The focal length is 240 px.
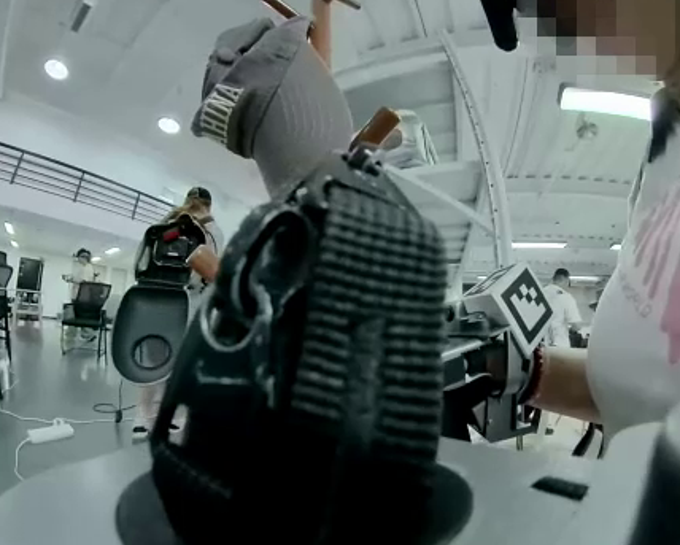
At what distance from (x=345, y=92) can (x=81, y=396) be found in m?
2.37

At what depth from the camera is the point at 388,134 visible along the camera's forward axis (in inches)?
6.47

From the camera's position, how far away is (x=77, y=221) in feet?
10.34

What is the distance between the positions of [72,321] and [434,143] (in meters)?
3.83

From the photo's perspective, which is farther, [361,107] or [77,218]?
[77,218]

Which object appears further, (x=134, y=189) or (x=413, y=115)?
(x=134, y=189)

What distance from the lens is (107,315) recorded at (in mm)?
1967

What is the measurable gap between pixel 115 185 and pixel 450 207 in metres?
6.72

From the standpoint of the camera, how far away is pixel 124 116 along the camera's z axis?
11.431 feet

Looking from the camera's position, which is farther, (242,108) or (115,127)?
(115,127)

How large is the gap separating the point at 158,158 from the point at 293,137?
7113 millimetres

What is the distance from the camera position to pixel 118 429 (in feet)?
2.54

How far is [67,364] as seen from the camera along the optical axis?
52.16 inches

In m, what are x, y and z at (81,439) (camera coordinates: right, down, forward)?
(-1.230, 0.803, 0.566)

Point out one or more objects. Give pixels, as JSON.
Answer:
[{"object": "padded strap", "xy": [369, 380]}]

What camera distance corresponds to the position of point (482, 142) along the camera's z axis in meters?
0.53

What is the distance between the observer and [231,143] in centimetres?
18.7

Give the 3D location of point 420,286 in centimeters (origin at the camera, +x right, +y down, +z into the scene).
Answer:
(1.8, 0.3, 5.5)
